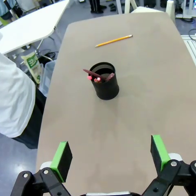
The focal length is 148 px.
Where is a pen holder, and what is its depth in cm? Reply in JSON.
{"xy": [107, 84], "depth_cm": 42.9}
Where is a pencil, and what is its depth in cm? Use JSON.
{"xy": [114, 40], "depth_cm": 64.5}
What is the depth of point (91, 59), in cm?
61.5
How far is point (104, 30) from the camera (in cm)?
70.9
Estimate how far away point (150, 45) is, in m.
0.599
